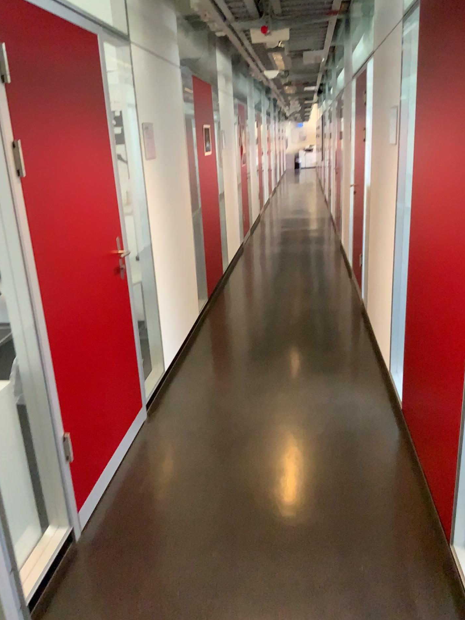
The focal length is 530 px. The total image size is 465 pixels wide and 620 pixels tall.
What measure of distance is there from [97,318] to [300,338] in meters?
2.21

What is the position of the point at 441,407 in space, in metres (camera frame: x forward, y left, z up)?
(2.17, -0.86, -0.40)

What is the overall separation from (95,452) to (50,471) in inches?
14.6

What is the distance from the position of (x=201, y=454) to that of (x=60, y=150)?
5.42ft

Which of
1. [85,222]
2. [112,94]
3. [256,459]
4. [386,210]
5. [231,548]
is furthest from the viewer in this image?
[386,210]

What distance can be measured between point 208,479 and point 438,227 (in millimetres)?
1578

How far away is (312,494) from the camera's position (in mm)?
2439

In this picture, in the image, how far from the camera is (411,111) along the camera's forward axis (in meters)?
2.19

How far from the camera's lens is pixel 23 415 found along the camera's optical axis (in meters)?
2.06

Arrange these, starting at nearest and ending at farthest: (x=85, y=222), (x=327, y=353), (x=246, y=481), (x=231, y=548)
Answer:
(x=231, y=548)
(x=85, y=222)
(x=246, y=481)
(x=327, y=353)

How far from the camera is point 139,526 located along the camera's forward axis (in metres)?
2.30

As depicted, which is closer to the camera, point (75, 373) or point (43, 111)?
point (43, 111)

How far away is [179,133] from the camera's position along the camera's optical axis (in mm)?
4221

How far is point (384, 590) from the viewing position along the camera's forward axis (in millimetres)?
1906

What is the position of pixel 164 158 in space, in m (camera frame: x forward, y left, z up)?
(3.82, 0.50, 1.11)

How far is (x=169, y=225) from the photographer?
389cm

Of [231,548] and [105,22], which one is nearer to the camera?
[231,548]

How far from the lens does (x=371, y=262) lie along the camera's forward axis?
12.1 feet

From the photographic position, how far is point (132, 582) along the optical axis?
2.00 metres

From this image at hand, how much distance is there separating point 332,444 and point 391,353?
2.53 ft

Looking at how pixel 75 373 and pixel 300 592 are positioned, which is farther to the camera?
pixel 75 373

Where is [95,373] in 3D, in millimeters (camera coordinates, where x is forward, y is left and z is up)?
(2484, 647, -298)

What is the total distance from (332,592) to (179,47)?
156 inches
